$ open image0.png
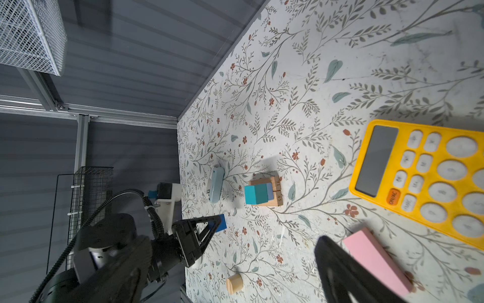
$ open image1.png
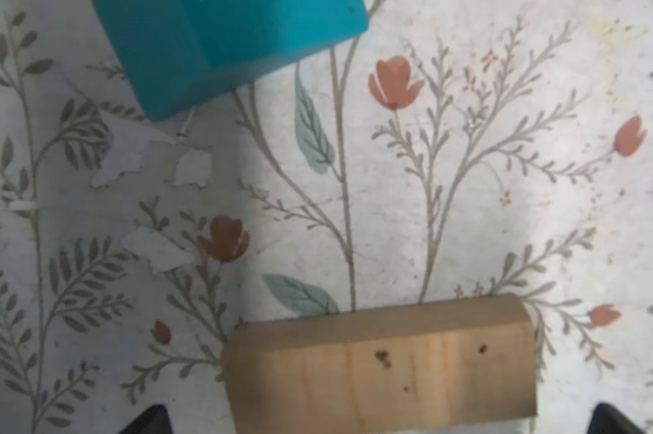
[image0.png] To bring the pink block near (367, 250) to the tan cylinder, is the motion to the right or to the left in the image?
left

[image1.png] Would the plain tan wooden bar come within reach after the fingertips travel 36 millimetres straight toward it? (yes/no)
Yes

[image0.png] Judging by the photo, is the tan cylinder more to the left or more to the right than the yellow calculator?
left

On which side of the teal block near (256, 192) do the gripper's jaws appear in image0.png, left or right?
left

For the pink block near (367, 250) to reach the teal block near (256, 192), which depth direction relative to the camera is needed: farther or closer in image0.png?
farther

